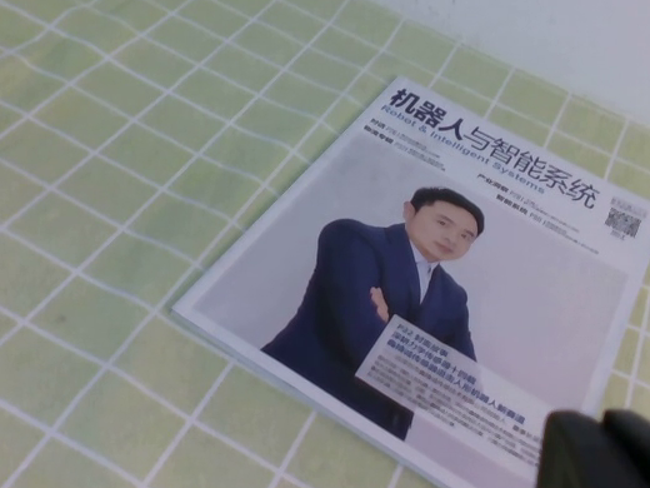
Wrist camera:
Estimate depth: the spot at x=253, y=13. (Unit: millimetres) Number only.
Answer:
590
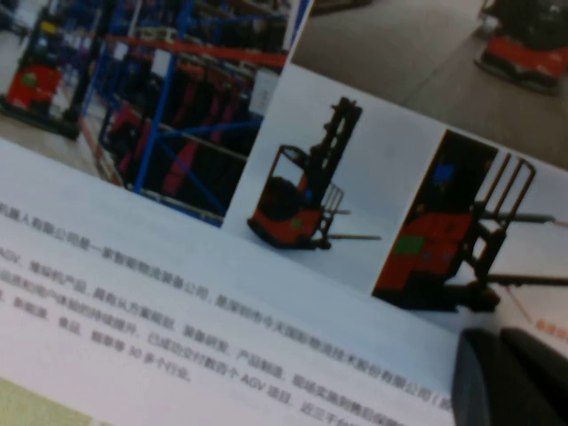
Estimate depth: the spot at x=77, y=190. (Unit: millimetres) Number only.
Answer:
132
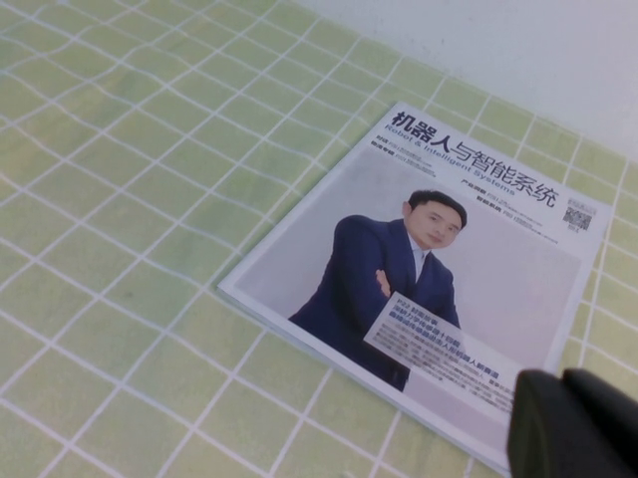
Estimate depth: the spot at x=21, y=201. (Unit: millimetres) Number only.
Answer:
403
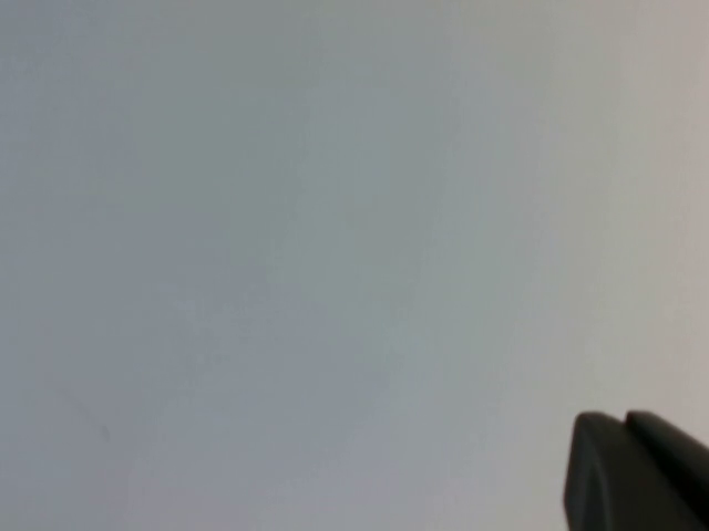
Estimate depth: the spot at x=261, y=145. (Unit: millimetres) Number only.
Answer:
544
